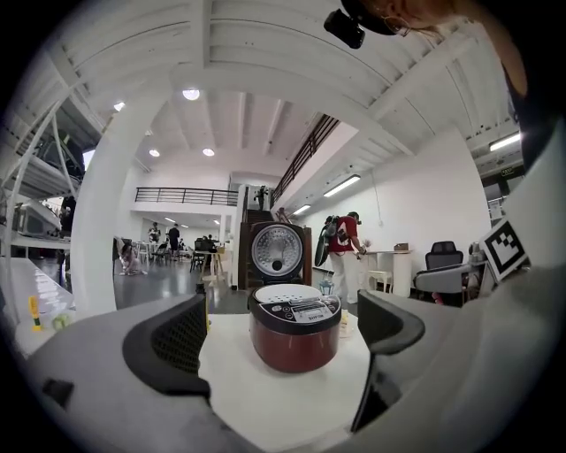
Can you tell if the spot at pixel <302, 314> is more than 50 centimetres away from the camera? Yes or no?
No
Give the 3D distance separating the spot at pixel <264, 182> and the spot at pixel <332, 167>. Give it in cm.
Roughly 510.0 centimetres
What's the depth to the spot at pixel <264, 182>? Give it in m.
Roughly 6.900 metres
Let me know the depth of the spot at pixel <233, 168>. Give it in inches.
Roughly 245.4 inches
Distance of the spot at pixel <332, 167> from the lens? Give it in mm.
Roughly 2356 millimetres
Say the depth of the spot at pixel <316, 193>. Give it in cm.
Roughly 408.8 centimetres
